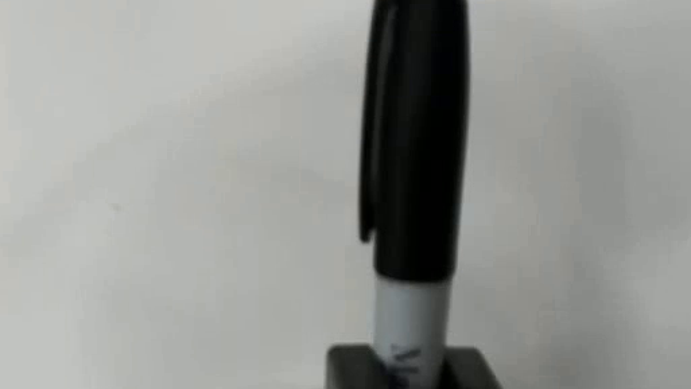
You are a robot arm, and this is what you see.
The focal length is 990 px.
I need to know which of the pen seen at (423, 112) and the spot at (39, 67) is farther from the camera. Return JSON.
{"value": "spot at (39, 67)"}

